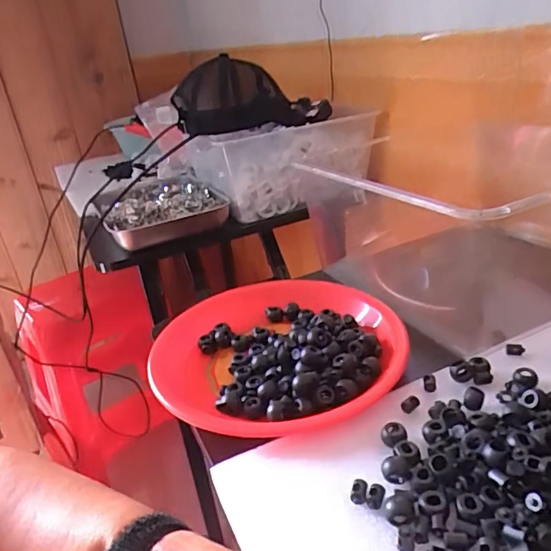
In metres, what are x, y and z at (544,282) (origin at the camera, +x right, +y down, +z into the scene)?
(0.357, 0.009, 0.648)

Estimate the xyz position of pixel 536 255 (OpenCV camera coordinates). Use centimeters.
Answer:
(34.3, -2.6, 64.2)

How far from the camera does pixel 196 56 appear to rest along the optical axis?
1449 millimetres

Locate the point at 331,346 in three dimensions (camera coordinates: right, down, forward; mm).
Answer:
(47, 60, 414)

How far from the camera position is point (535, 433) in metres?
0.315

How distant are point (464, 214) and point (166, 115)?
78.0cm

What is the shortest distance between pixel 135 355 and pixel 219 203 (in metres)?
0.796

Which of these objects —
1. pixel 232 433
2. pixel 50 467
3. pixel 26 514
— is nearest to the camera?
pixel 26 514

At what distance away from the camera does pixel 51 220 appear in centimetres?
149.3

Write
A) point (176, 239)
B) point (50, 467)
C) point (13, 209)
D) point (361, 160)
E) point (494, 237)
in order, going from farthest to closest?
point (13, 209)
point (361, 160)
point (176, 239)
point (494, 237)
point (50, 467)

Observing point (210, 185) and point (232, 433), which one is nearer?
point (232, 433)

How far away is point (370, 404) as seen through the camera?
37.3 centimetres

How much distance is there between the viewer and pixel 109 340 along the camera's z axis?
4.459 feet

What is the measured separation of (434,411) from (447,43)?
59.4 centimetres

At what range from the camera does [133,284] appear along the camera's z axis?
4.147 ft

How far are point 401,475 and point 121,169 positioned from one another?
105.1 centimetres

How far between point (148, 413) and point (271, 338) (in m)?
0.848

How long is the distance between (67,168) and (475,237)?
1.092m

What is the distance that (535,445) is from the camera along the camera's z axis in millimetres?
304

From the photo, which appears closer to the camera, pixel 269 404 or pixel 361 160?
pixel 269 404

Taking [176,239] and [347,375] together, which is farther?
[176,239]

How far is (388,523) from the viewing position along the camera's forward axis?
29.1 cm

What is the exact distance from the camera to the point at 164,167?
3.387 feet
